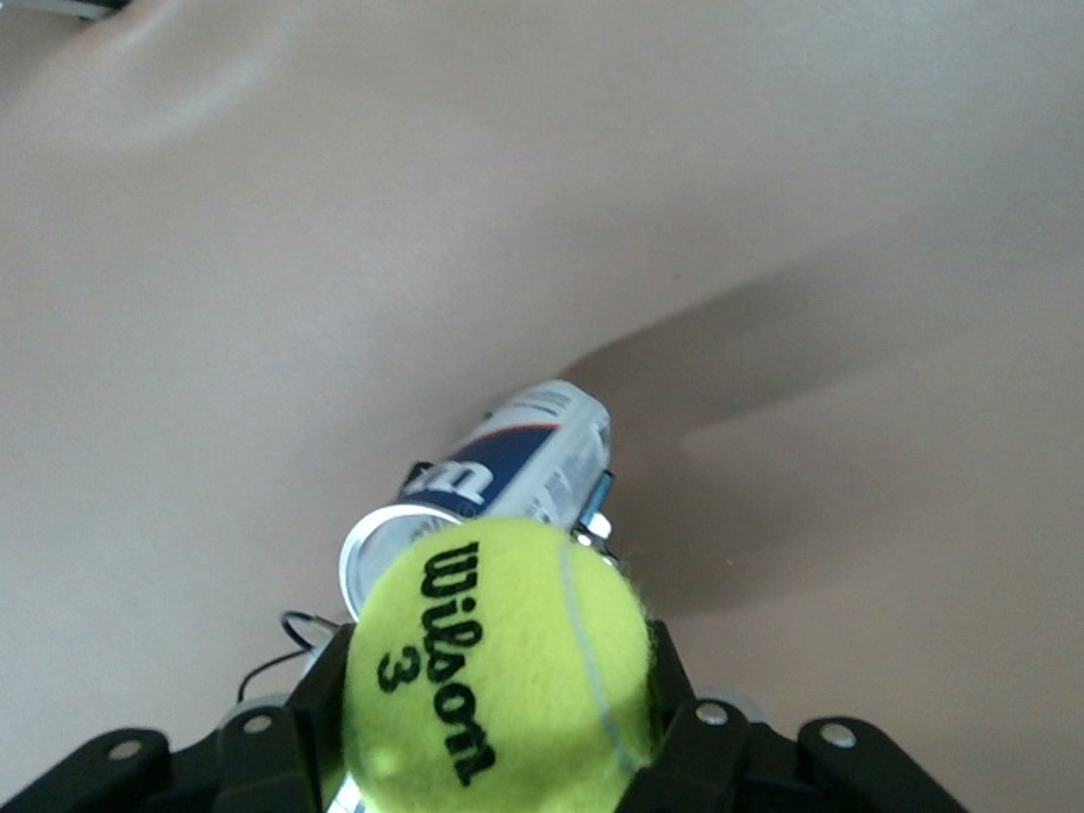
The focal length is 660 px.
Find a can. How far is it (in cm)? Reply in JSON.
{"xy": [532, 461], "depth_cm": 29.0}
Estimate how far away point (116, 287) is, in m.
0.518
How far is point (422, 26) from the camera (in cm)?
38.4
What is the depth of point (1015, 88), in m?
0.323
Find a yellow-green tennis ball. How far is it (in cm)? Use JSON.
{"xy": [498, 664], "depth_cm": 10.8}
